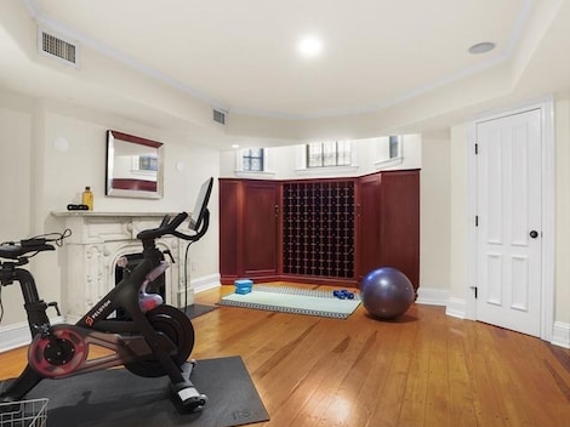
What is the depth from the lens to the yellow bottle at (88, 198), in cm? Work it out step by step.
Opposite edges: (88, 186), (88, 210)
Real size across the line of sight ≈ 25.0 cm
Size in pixels = 210 - 186 = 24 px
Focal length ≈ 340 px
Distance = focal length * real size / size in pixels = 340 * 25.0 / 24 = 354.2 cm
